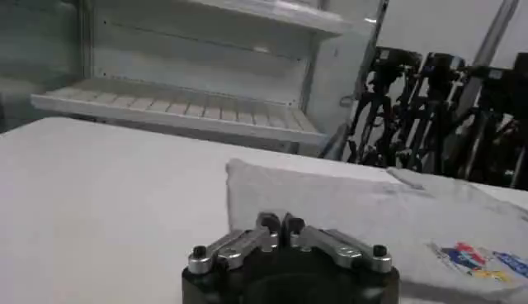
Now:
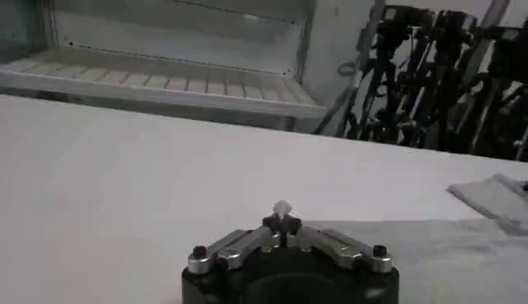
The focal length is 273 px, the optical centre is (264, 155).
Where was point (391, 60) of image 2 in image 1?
[387, 94]
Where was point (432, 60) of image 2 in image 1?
[425, 95]
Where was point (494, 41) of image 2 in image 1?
[482, 79]
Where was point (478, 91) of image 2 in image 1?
[471, 123]
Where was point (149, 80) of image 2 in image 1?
[171, 107]
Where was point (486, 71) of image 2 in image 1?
[476, 106]
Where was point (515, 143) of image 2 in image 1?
[506, 173]
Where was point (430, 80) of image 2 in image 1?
[424, 113]
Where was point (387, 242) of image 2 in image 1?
[362, 237]
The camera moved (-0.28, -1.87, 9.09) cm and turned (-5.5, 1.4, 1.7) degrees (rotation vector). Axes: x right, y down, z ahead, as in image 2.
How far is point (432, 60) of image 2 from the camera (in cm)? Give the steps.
Match in image 1: (425, 95)
Lens distortion: small
Without the rotation = (425, 95) rotated by (5.5, -1.4, -1.7) degrees = (418, 63)
Disparity in x = 418 - 432 = -14 px
Pixels from centre = 418 - 264 = 154 px
Depth = (focal length · move right - pixels from centre · move ahead) / disparity = (273 · (-0.28) - 154 · 9.09) / (-14) = (-76.44 - 1399.86) / (-14) = -1476.3 / (-14) = 105.5 cm
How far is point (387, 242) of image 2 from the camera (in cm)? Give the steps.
Match in image 1: (362, 237)
Lens distortion: small
Without the rotation = (362, 237) rotated by (5.5, -1.4, -1.7) degrees = (354, 206)
Disparity in y = 206 - 242 = -36 px
Pixels from centre = 206 - 155 = 51 px
Depth = (focal length · move down - pixels from centre · move ahead) / disparity = (273 · (-1.87) - 51 · 9.09) / (-36) = (-510.51 - 463.59) / (-36) = -974.1 / (-36) = 27.1 cm
